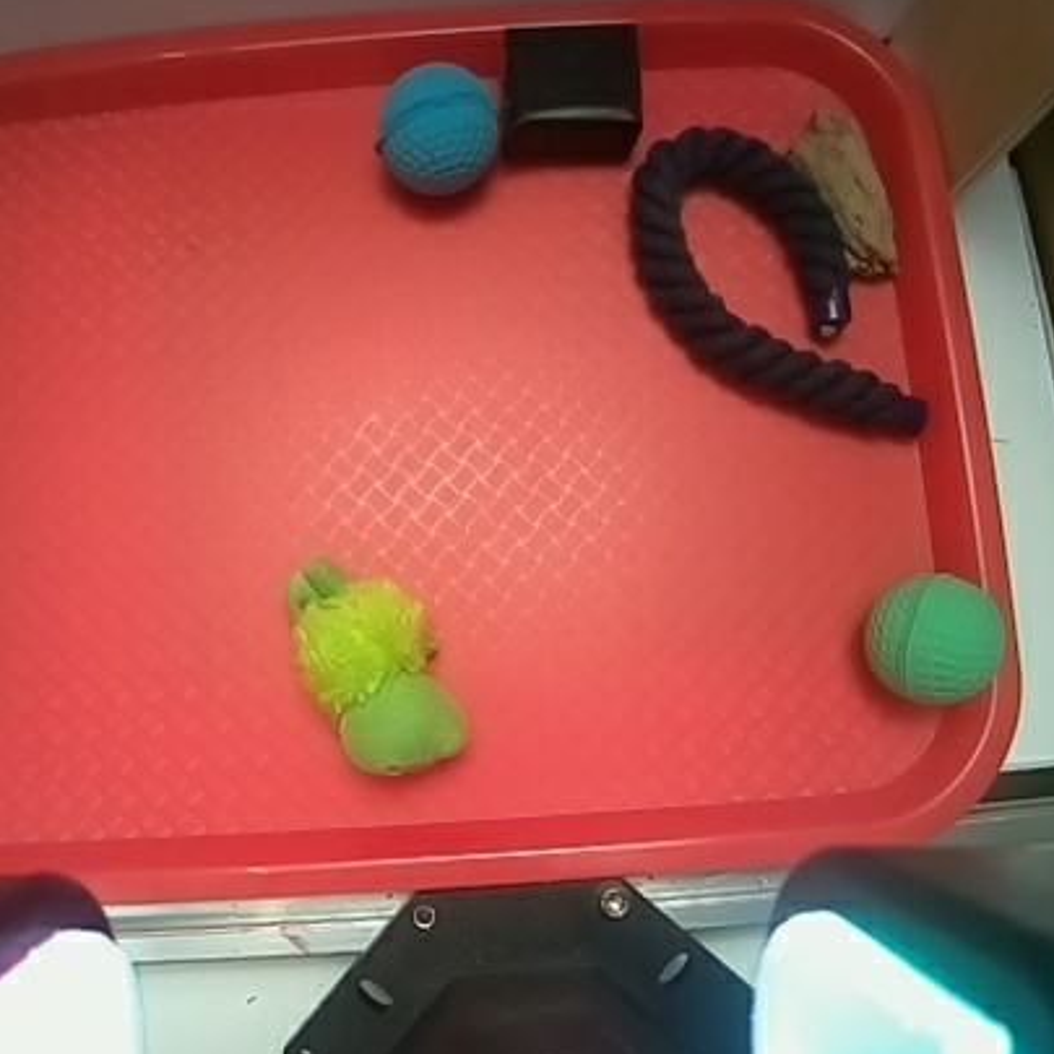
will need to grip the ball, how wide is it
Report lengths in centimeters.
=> It measures about 4.1 cm.
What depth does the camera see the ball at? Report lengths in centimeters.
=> The camera is 28.6 cm from the ball.
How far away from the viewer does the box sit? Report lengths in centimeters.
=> Estimated at 29.4 cm.
